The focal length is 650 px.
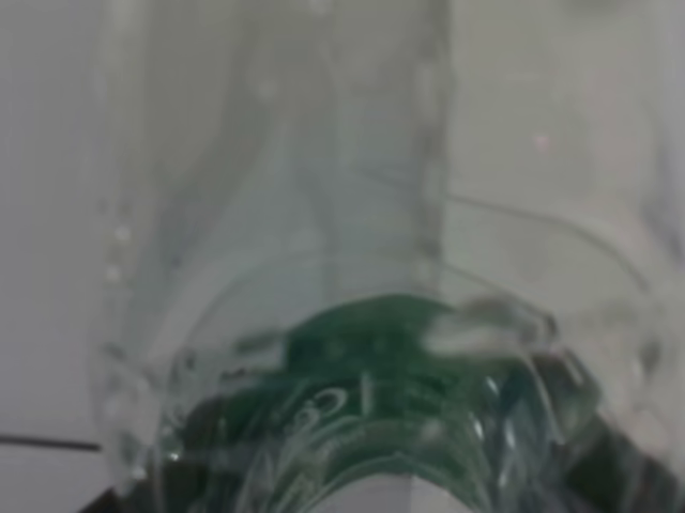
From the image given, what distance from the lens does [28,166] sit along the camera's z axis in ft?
1.029

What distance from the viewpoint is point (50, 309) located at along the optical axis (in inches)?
12.92
